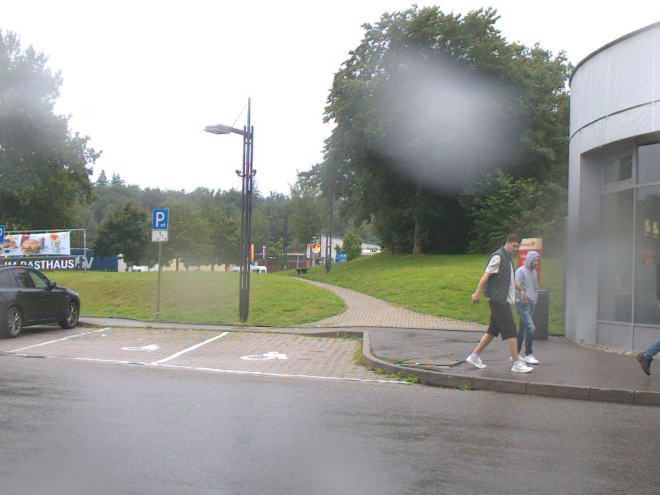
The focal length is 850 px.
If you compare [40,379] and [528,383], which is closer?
[528,383]

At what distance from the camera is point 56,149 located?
5094cm

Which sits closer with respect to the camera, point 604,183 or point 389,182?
point 604,183

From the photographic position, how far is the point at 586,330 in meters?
16.9

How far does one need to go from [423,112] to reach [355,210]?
12887 mm

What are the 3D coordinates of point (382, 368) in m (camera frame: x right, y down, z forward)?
(0.80, 1.76, 12.97)

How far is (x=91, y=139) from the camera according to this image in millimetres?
55146

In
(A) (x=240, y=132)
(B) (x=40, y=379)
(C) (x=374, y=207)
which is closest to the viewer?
(B) (x=40, y=379)

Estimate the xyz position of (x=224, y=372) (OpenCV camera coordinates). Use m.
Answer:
(-1.65, 1.88, 13.23)

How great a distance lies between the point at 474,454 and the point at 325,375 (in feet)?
7.96

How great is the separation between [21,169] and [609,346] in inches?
1990

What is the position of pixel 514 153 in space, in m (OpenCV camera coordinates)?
(10.58, -5.17, 48.87)

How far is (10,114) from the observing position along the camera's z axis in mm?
48444

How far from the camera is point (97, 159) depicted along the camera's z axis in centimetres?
5437

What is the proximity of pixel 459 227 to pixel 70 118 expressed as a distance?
101ft

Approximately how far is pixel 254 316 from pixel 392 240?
30.4 meters

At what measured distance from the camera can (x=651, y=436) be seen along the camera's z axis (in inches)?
319

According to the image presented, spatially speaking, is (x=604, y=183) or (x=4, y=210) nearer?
(x=604, y=183)

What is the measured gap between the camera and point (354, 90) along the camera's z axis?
43.6 m

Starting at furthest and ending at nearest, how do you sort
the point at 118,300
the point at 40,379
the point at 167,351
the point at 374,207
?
the point at 374,207 > the point at 118,300 > the point at 167,351 > the point at 40,379

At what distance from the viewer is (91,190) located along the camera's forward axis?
2168 inches

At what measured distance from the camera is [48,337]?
20026mm

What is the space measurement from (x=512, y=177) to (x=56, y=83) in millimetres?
30145
